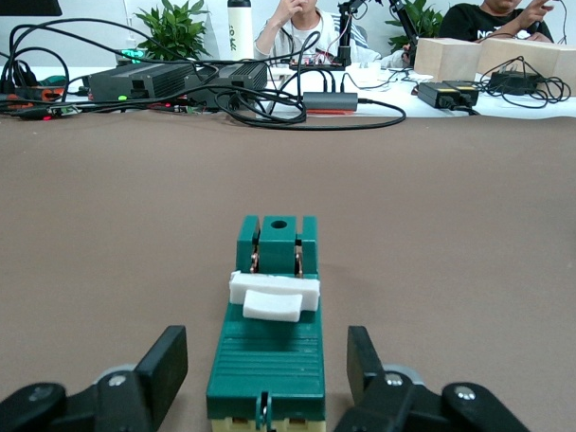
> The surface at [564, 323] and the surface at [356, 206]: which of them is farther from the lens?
surface at [356, 206]
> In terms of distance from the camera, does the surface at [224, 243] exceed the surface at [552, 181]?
nope
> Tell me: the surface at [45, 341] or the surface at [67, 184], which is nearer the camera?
surface at [45, 341]
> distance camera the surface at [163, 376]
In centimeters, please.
12.8
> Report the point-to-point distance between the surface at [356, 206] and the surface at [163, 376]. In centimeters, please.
22.7
